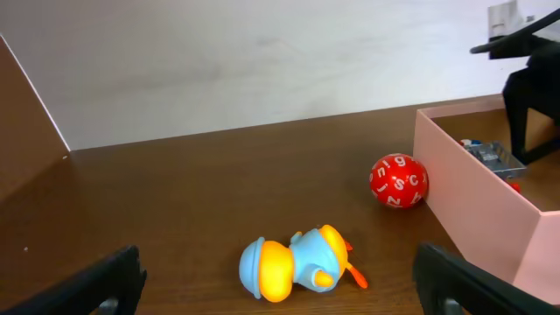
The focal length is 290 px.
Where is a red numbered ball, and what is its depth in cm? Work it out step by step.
Position in the image: (397, 176)
Endpoints: (370, 181), (427, 181)
Size in the image = 427 − 370 = 57 px
Actual size ≈ 6.2 cm
Depth = focal length × actual size / size in the image = 290 × 6.2 / 57 = 31.5 cm
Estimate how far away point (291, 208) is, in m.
0.38
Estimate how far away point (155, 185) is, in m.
0.48
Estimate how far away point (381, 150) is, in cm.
46.7
